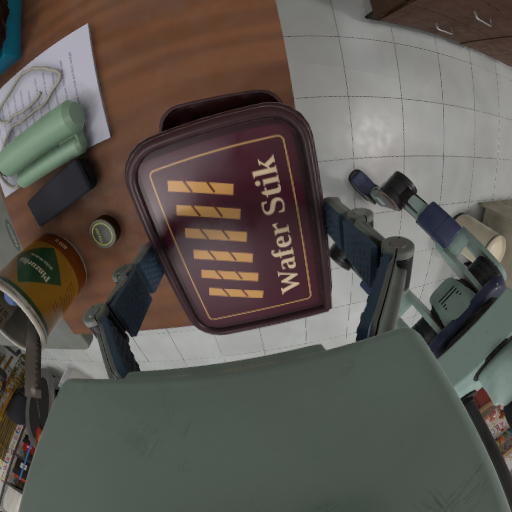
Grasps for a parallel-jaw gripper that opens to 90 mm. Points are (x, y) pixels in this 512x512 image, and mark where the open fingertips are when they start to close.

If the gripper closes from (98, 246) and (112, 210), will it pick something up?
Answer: Yes

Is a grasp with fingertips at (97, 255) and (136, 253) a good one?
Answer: No

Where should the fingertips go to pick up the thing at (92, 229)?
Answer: [[93, 213], [121, 246]]

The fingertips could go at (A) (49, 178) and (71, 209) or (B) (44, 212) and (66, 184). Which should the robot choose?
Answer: A

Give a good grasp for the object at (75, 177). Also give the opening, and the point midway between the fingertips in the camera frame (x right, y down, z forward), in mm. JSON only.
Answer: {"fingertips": [[52, 175], [74, 208]], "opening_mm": 76, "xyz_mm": [-327, -109, 324]}

